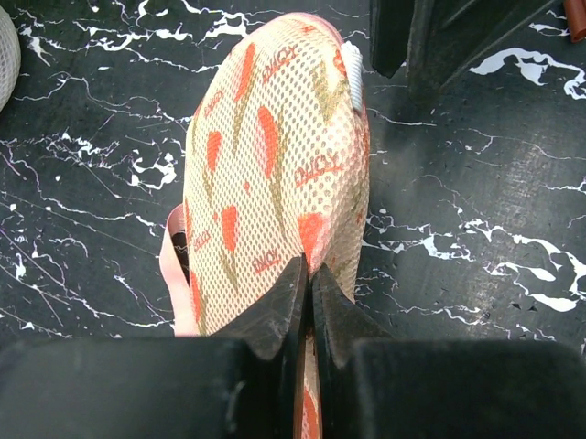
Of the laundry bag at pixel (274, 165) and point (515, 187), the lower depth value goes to the laundry bag at pixel (274, 165).
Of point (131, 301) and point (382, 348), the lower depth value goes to point (382, 348).
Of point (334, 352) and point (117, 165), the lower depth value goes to point (334, 352).
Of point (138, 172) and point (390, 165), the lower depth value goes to point (390, 165).
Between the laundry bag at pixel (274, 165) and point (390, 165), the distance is 149 millimeters.
